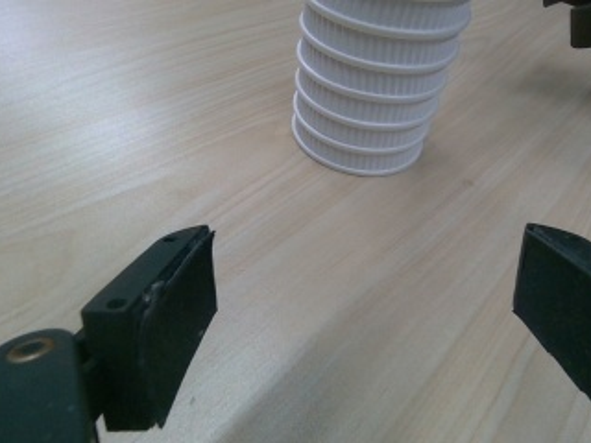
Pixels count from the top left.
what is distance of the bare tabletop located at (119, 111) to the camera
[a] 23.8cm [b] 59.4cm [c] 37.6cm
a

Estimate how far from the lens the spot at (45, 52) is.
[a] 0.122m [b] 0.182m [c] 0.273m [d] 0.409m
c

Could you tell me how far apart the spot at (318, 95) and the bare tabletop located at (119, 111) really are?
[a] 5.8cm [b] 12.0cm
b

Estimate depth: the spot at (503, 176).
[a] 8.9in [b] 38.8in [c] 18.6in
a

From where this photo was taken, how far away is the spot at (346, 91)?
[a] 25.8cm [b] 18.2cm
b

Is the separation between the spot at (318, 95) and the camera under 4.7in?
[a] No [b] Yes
a

